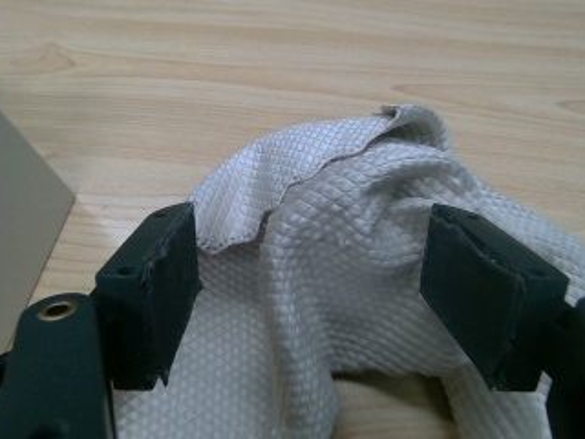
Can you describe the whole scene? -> A rumpled whitish-grey cloth with a diamond-like texture lies on a light wood-grain surface. Two dark gripper fingers reach in from the left and right, with the cloth between them. Part of a plain grey object with a straight edge shows at the left side.
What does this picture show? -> A crumpled, pale grey textured cloth lies between the two dark fingers of a gripper.
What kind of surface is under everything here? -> It is a light surface with a wood grain pattern.
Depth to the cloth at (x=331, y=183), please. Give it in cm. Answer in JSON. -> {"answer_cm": 10.0}
